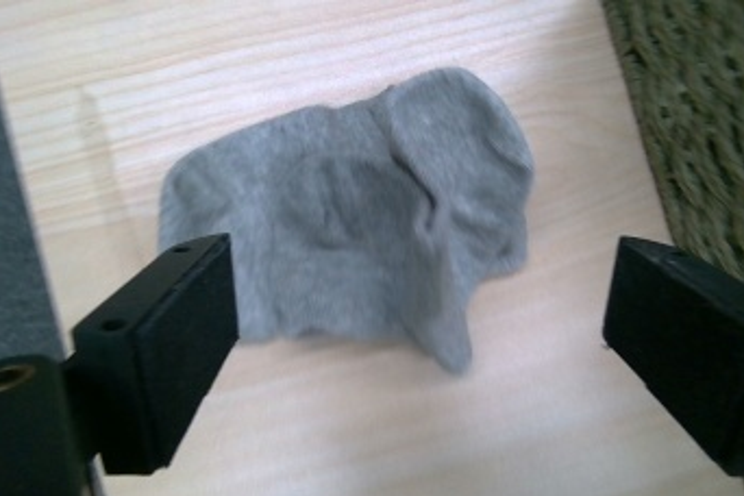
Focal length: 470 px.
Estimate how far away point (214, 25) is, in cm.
18.7
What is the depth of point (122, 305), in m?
0.073
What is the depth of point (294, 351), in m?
0.184
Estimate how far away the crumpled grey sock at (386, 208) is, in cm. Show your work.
True size ≈ 14.2 cm
Opposite edges: (169, 173), (527, 232)
Size in the image = √((527 - 169)² + (232 - 173)²) = 363 px
Depth = focal length · true size / size in the image = 470 · 14.2 / 363 = 18.4 cm
